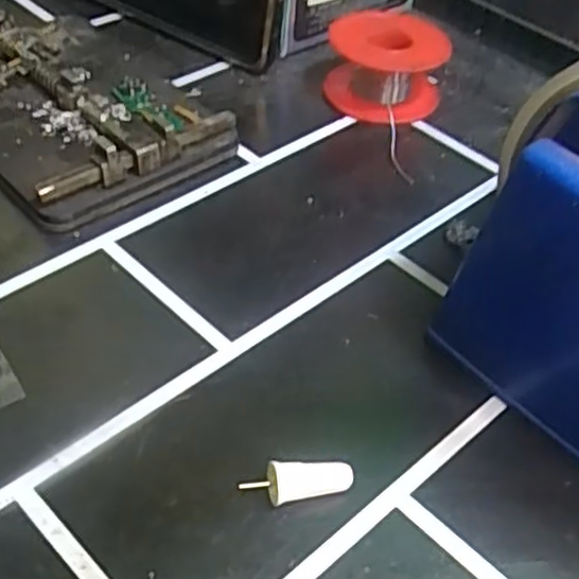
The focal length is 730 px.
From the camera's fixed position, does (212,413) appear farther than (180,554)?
Yes

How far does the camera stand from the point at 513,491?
20.4 cm

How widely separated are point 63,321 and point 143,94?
0.410 ft

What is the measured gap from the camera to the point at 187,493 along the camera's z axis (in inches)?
7.77

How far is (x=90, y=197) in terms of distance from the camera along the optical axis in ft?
0.908

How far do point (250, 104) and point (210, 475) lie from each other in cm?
19.7

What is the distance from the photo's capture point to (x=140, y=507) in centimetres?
19.4

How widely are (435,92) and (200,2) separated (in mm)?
191

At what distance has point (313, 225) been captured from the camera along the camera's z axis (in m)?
0.284

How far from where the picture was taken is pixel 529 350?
0.216 metres

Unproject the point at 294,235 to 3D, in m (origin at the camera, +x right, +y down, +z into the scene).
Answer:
(0.002, -0.019, 0.279)

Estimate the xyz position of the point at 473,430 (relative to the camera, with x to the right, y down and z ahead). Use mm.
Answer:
(56, 43, 219)

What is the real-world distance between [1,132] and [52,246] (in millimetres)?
68

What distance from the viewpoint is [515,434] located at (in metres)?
0.218

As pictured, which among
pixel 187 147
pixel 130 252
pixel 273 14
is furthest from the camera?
pixel 273 14

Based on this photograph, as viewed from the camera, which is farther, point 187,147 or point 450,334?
point 187,147

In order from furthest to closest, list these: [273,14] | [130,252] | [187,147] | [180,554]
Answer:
[273,14] > [187,147] > [130,252] > [180,554]

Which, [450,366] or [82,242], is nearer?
[450,366]

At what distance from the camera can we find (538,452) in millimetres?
214

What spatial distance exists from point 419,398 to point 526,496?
44mm

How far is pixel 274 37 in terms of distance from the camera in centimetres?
35.7

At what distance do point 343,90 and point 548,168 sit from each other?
0.628 feet

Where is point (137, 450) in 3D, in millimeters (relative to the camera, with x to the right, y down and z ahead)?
(-44, 47, 208)
